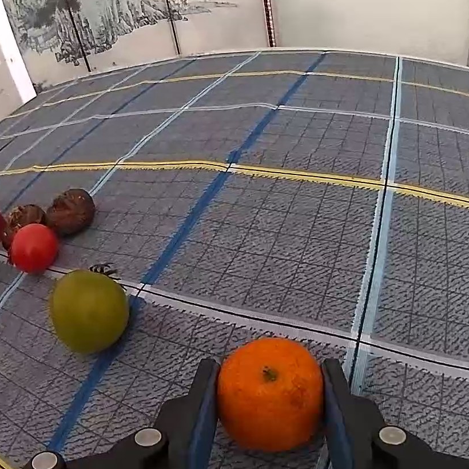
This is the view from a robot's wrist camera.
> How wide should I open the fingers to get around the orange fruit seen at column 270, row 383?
It's about 1.3 in across.
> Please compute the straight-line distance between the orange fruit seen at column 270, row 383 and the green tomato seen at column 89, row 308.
Approximately 3.1 in.
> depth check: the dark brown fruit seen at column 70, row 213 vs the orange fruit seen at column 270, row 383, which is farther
The dark brown fruit is further.
